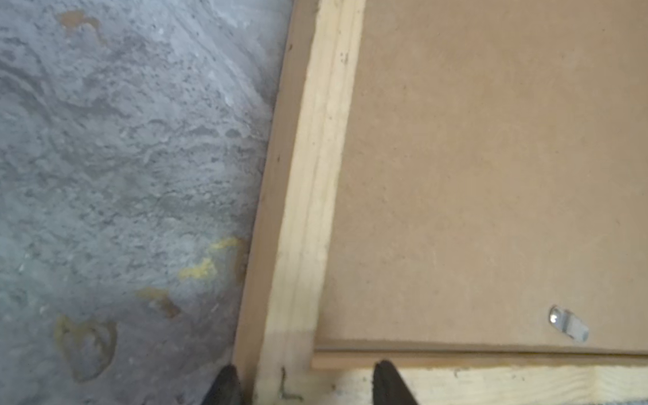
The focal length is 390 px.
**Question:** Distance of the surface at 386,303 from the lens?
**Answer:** Looks like 131 millimetres.

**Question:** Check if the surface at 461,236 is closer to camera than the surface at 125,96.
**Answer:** no

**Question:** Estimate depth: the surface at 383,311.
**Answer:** It's about 131 millimetres away.

